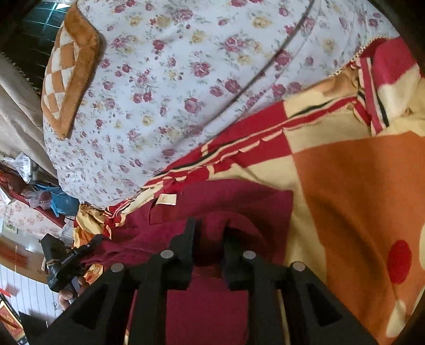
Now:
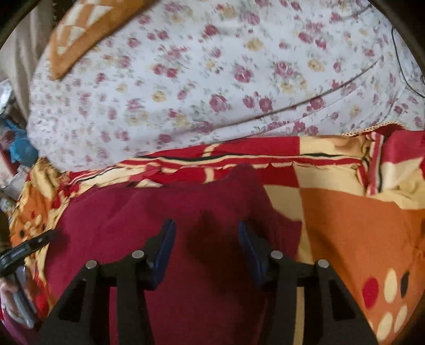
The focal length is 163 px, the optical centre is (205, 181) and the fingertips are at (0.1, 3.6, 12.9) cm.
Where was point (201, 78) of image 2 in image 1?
[171, 90]
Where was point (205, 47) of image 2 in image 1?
[161, 61]
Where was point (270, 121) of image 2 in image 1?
[247, 98]
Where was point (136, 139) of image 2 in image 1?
[147, 162]
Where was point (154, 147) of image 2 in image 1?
[164, 162]
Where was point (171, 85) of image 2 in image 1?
[151, 107]
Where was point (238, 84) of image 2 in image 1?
[201, 80]
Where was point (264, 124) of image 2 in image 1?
[243, 104]
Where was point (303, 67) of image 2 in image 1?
[250, 30]
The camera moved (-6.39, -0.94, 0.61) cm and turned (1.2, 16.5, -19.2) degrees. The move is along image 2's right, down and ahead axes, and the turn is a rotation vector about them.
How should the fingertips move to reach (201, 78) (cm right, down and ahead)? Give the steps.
In image 1: (171, 90)
Lens distortion: significant, but it mostly cancels in the depth
With the camera's turn undone = (171, 90) rotated by (-1.2, -16.5, 19.2) degrees = (154, 73)
Shift in x = 154 - 201 = -47 px
Pixels from centre = 154 - 205 = -51 px
Depth = (focal length * move right - pixels from centre * move ahead) / shift = (163 * (-6.39) - (-51) * 0.61) / (-47) = (-1041.57 - (-31.11)) / (-47) = -1010.46 / (-47) = 21.5 cm
Right of the camera: about -0.6 cm
Down from the camera: about -15.8 cm
From the fingertips = (right, down, depth) - fingertips = (-0.6, -15.8, 21.5) - (0.1, 3.6, 12.9) = (-0.7, -19.4, 8.6) cm
If I closed now, would that point be between the fingertips? no
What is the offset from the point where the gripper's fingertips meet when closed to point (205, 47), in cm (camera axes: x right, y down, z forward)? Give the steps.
In image 1: (161, 61)
Lens distortion: significant, but it mostly cancels in the depth
With the camera's turn undone = (161, 61) rotated by (-1.2, -16.5, 19.2) degrees = (154, 40)
Shift in x = 154 - 205 = -51 px
Pixels from centre = 154 - 205 = -51 px
Depth = (focal length * move right - pixels from centre * move ahead) / shift = (163 * (-6.39) - (-51) * 0.61) / (-51) = (-1041.57 - (-31.11)) / (-51) = -1010.46 / (-51) = 19.8 cm
Right of the camera: about 0.0 cm
Down from the camera: about -21.8 cm
From the fingertips = (right, down, depth) - fingertips = (0.0, -21.8, 19.8) - (0.1, 3.6, 12.9) = (-0.1, -25.4, 6.9) cm
If I closed now, would that point be between the fingertips? no
